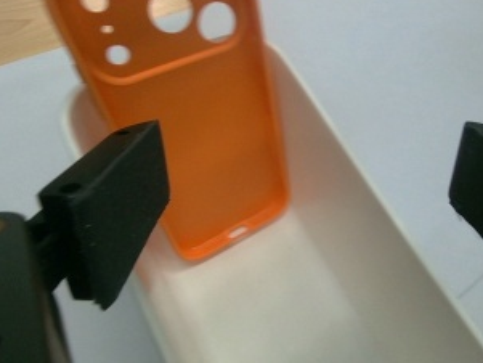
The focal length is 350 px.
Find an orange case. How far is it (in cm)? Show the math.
Pixel: (191, 82)
Edges: (110, 125), (263, 50)
Span in the image = sqrt((263 - 110)**2 + (125 - 50)**2) = 170 px
Physical span ~ 7.4 cm
Depth = focal length * physical span / span in the image = 350 * 7.4 / 170 = 15.2 cm
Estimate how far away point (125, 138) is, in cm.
8.6
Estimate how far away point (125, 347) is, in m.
0.18
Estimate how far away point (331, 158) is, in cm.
15.7
